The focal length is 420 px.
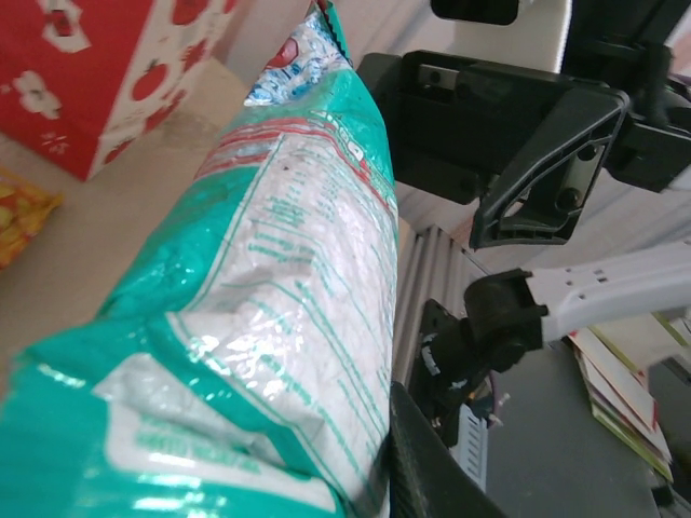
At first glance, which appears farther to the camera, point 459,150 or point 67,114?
point 67,114

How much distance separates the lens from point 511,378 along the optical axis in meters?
0.618

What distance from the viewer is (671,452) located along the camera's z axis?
2.570 feet

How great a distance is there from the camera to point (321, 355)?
0.069m

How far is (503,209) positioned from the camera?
0.473 feet

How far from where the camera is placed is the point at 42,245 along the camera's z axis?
1.039 feet

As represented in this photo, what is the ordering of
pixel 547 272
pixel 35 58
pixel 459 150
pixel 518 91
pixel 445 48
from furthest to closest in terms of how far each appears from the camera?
1. pixel 445 48
2. pixel 547 272
3. pixel 35 58
4. pixel 459 150
5. pixel 518 91

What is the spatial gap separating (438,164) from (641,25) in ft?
0.432

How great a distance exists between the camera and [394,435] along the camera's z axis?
7.3 centimetres

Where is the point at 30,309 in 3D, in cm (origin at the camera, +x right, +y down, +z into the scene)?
(-21.3, 3.6, 28.6)

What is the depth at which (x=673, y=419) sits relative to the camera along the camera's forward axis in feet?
2.922

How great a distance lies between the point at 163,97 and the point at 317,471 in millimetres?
398

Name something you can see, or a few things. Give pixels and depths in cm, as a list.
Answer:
- teal packet (269,302): 6.6 cm

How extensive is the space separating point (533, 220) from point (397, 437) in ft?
0.463

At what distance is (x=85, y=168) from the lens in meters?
0.362

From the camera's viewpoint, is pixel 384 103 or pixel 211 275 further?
pixel 384 103

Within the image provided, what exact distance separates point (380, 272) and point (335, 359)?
0.031 meters

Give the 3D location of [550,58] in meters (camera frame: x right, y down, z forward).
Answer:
(0.095, -0.090, 0.189)
